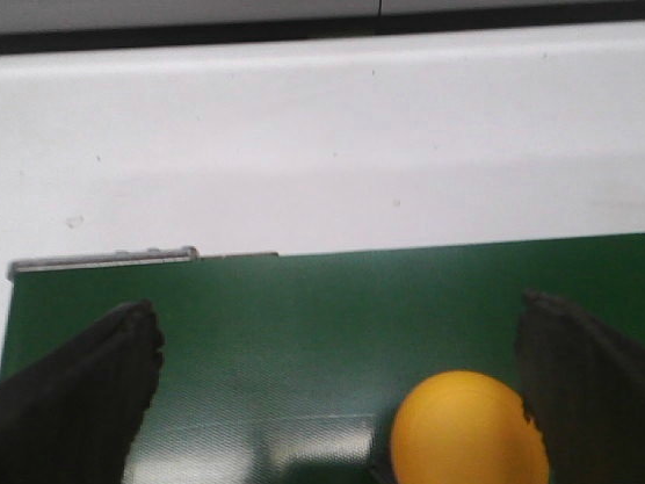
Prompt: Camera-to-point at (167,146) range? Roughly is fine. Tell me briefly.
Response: About 13 inches.

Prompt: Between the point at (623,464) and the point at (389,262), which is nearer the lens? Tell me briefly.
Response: The point at (623,464) is nearer.

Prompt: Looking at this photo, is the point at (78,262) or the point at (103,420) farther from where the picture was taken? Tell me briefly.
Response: The farther one is the point at (78,262).

